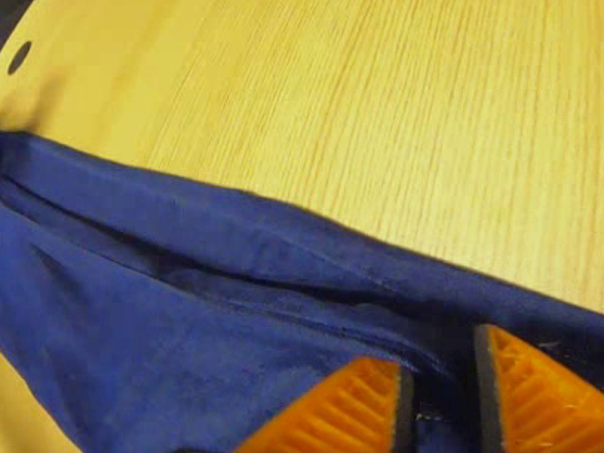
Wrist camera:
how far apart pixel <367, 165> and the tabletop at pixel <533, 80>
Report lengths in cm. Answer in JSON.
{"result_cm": 8.9}
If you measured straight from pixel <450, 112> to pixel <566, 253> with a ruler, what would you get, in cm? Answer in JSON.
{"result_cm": 9.0}
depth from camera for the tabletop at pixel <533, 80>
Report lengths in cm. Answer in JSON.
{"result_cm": 18.3}
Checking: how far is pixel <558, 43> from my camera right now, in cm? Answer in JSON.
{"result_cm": 18.0}
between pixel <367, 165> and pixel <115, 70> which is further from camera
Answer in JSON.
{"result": "pixel <115, 70>"}
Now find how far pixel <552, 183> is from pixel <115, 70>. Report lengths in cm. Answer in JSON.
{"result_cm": 34.6}
